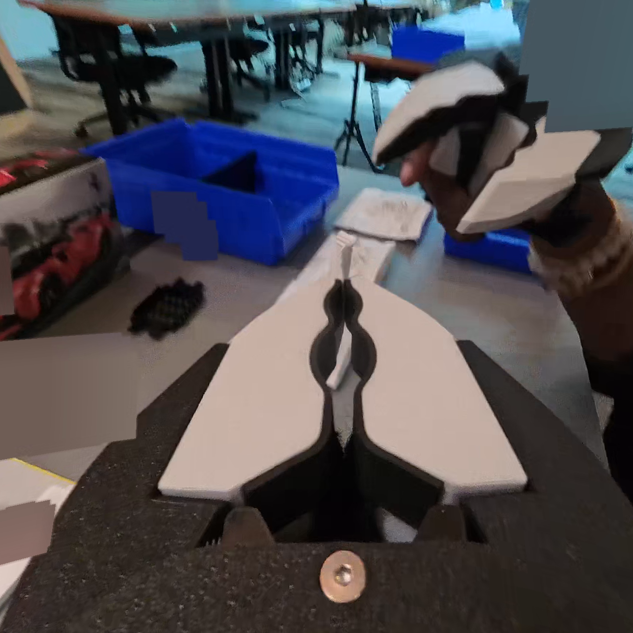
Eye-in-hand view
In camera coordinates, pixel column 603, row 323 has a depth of 12 inches.
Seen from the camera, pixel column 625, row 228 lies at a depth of 10 inches.
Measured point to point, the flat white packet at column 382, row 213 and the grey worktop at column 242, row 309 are 12 inches apart.
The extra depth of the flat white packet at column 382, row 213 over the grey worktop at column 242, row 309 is 7 inches.
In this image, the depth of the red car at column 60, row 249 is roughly 16 inches.
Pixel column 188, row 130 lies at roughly 26 inches from the camera.
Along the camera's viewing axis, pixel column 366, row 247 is 22 inches out.
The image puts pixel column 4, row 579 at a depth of 10 inches.
